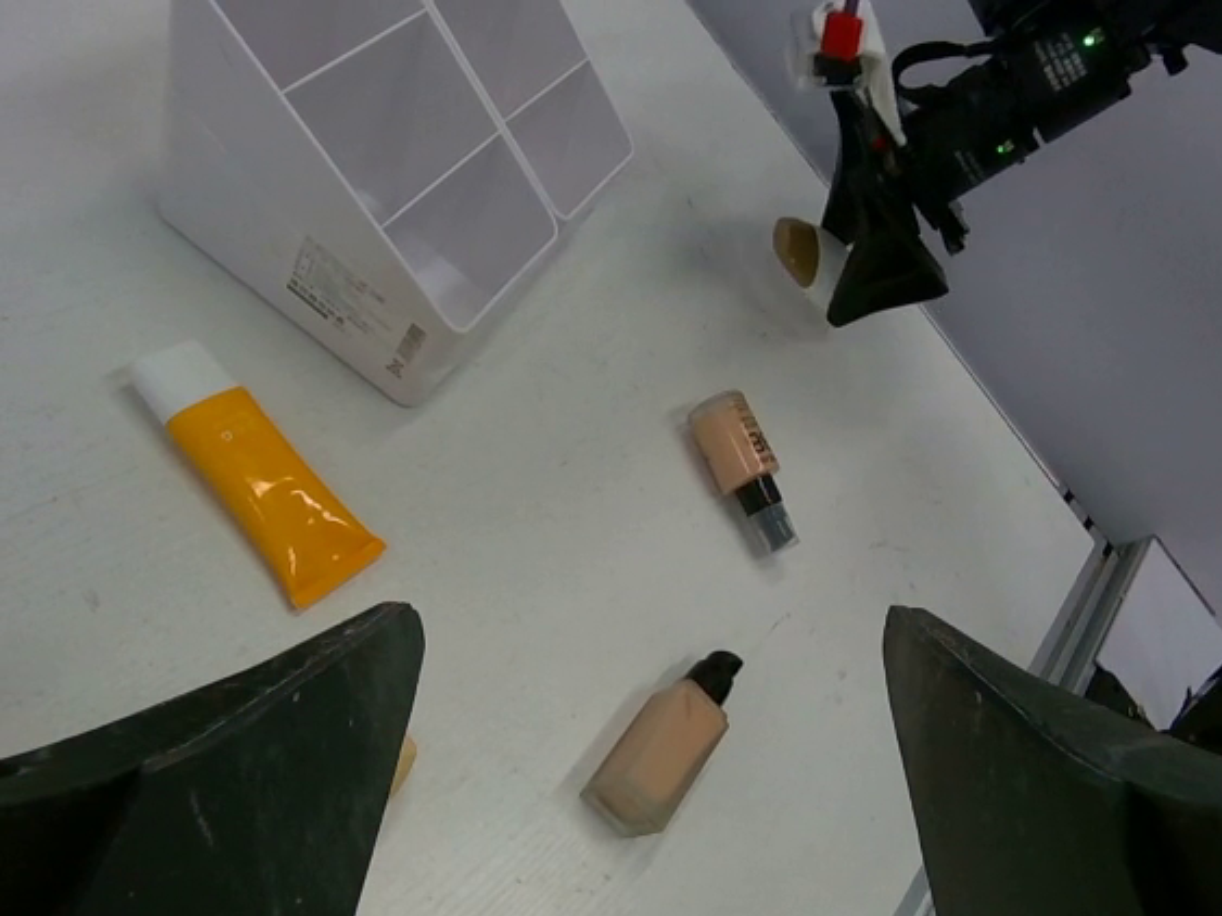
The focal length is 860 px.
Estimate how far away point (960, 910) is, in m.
0.110
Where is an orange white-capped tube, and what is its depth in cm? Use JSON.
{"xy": [287, 511], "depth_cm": 34.5}
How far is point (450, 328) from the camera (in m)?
0.354
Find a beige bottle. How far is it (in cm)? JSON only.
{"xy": [658, 758], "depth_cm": 37.8}
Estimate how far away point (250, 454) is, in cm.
34.1
